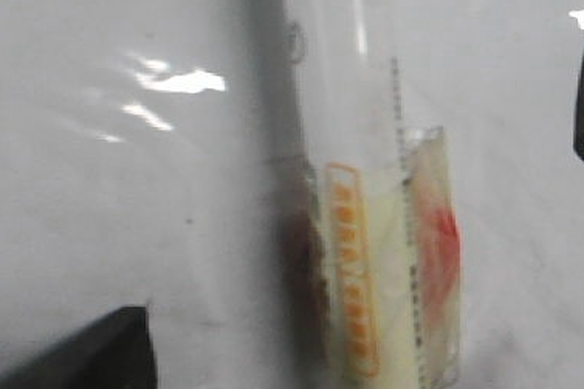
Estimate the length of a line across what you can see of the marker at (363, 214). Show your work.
Real size ≈ 1.5 cm
Endpoints: (315, 219), (411, 210)
Apparent size = √((411 - 315)² + (219 - 210)²) = 96 px
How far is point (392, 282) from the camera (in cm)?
11.9
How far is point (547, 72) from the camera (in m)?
0.159
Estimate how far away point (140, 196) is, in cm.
12.3
